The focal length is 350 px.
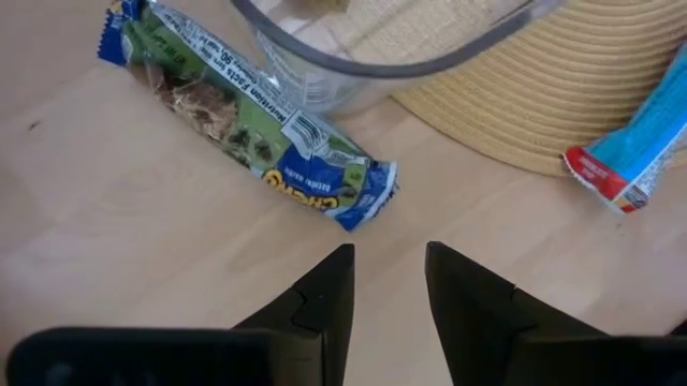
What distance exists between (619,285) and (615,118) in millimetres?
96

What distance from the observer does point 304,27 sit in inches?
6.47

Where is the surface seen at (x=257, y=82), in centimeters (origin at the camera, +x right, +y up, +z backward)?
(-3.8, 4.9, -14.7)

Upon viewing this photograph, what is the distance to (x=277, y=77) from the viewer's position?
0.16 meters

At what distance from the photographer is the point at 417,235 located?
7.00 inches

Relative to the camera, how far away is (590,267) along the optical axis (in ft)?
0.64

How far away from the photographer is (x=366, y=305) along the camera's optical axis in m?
0.18

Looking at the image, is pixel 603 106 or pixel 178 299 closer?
pixel 178 299

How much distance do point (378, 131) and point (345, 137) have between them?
23mm

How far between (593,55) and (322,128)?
15.5cm

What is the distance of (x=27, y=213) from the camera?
0.498 feet

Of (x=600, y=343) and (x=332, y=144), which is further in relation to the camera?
(x=332, y=144)

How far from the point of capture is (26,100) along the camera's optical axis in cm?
15.0

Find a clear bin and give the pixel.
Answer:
(375, 48)

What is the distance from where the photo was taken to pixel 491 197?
0.18 metres

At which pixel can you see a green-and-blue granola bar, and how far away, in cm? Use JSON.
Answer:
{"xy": [249, 128], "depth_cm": 14.4}

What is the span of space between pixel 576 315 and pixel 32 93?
296 mm

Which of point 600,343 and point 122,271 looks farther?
point 122,271

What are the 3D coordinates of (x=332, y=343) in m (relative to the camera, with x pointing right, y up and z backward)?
(-0.003, -0.029, -0.069)
